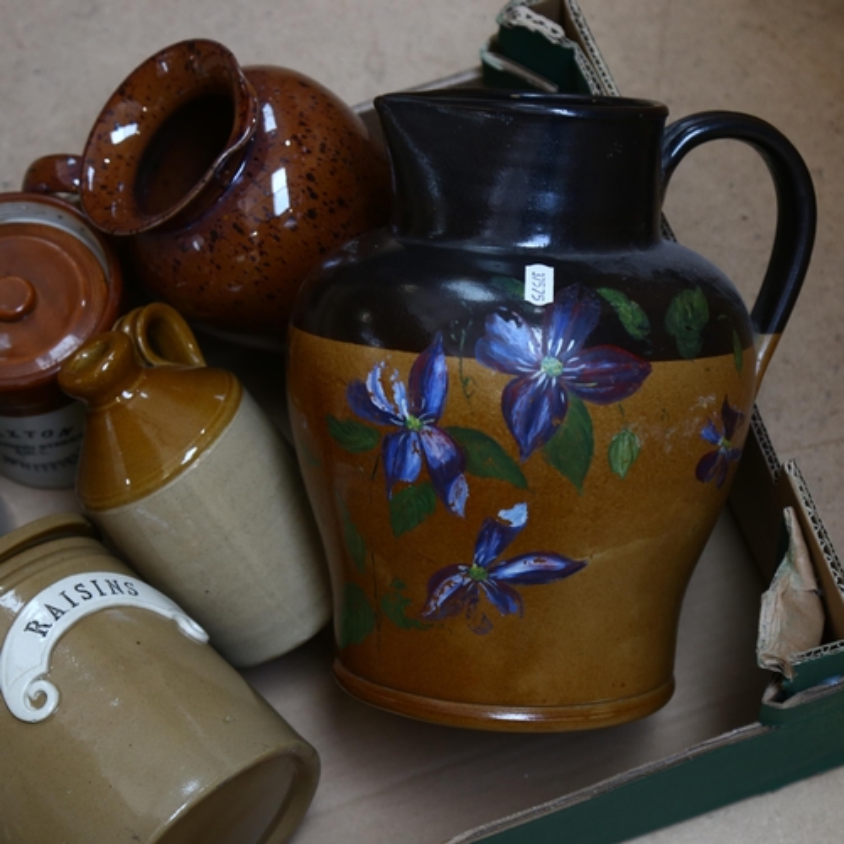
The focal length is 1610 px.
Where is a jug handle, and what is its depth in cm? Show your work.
Pixel: (787, 213)
Edge pixels: (726, 112), (760, 382)
Apparent size = √((760 − 726)² + (382 − 112)²) = 272 px
Real size ≈ 14.6 cm
Depth = focal length × real size ÷ apparent size = 1610 × 14.6 ÷ 272 = 86.4 cm
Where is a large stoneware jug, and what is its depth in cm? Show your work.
Pixel: (530, 405)
Edge pixels: (470, 724), (586, 102)
Apparent size = √((586 − 470)² + (724 − 102)²) = 633 px
Real size ≈ 31.4 cm
Depth = focal length × real size ÷ apparent size = 1610 × 31.4 ÷ 633 = 79.9 cm
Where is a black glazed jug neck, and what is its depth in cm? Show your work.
Pixel: (524, 167)
Edge pixels: (392, 157), (659, 181)
Apparent size = √((659 − 392)² + (181 − 157)²) = 268 px
Real size ≈ 13.2 cm
Depth = focal length × real size ÷ apparent size = 1610 × 13.2 ÷ 268 = 79.3 cm
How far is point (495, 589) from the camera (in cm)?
80.9
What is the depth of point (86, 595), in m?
0.835
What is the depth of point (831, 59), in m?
1.145
